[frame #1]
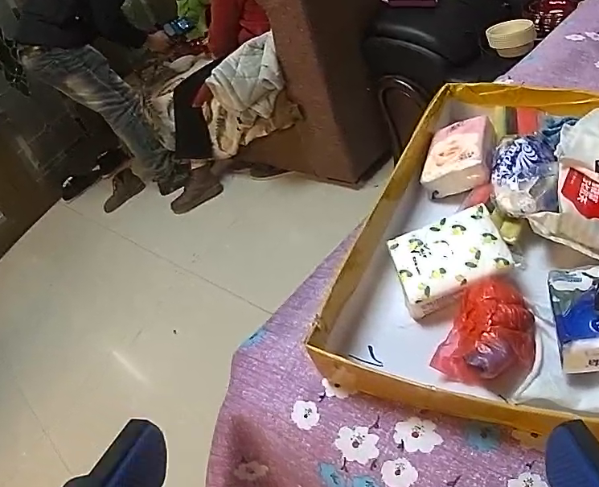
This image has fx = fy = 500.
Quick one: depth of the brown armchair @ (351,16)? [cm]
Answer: The camera is separated from the brown armchair @ (351,16) by 142.8 centimeters.
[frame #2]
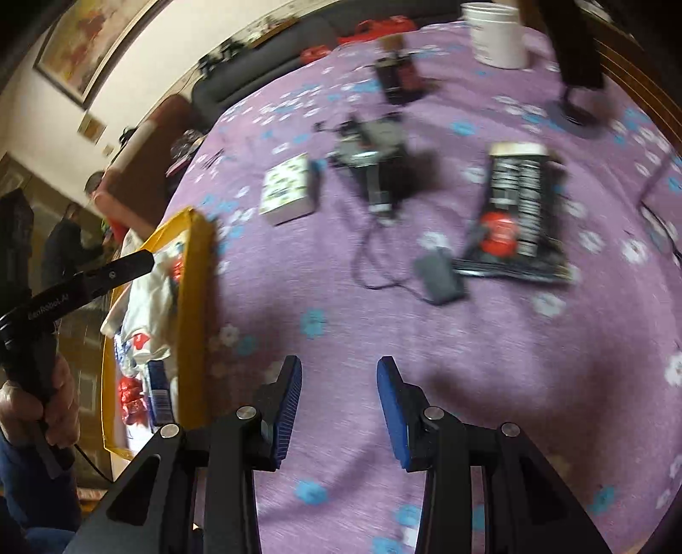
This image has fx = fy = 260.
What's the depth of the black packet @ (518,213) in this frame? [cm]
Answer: Measured from the camera, the black packet @ (518,213) is 12.8 centimeters away.
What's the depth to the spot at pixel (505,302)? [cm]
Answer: The spot at pixel (505,302) appears at a camera distance of 14.7 centimeters.
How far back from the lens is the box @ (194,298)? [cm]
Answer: The box @ (194,298) is at a depth of 25.6 centimeters.
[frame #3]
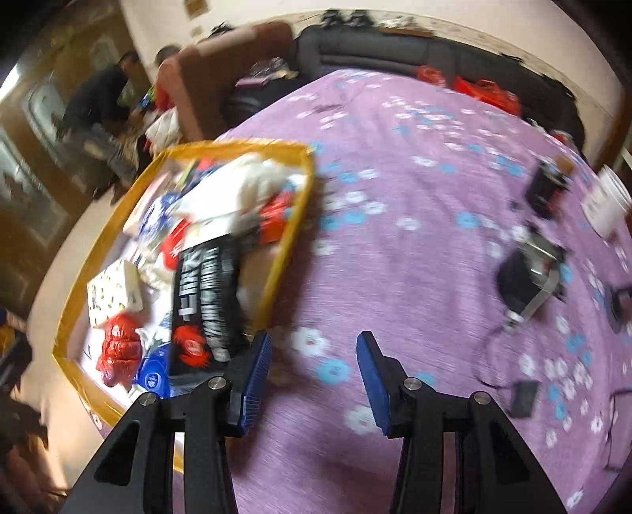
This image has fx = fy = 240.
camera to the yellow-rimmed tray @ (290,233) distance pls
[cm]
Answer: The z-distance from the camera to the yellow-rimmed tray @ (290,233) is 18.6 centimeters.
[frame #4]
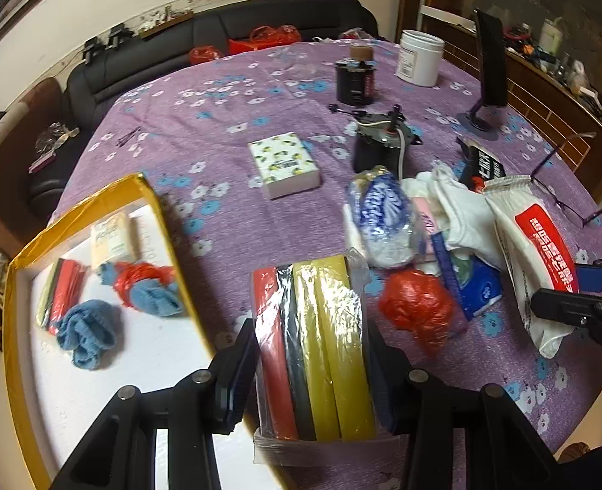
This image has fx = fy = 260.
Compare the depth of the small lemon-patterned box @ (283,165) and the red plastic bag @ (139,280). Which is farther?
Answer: Checking the small lemon-patterned box @ (283,165) against the red plastic bag @ (139,280), the farther from the camera turns out to be the small lemon-patterned box.
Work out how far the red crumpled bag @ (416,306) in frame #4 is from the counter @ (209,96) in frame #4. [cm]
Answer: The red crumpled bag @ (416,306) in frame #4 and the counter @ (209,96) in frame #4 are 46.8 centimeters apart.
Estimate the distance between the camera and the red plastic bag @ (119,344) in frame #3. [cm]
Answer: Measured from the camera, the red plastic bag @ (119,344) in frame #3 is 15.8 centimeters away.
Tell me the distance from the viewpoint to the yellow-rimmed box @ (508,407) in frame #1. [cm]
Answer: The yellow-rimmed box @ (508,407) in frame #1 lies at roughly 22.3 centimeters from the camera.
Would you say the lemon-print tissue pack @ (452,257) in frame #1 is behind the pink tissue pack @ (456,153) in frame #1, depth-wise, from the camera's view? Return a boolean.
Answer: False
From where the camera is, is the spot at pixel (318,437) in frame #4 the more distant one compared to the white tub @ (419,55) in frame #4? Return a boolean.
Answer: False
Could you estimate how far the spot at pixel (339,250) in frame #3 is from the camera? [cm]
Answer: Along the camera's viewing axis, the spot at pixel (339,250) in frame #3 is 22.4 centimeters out.
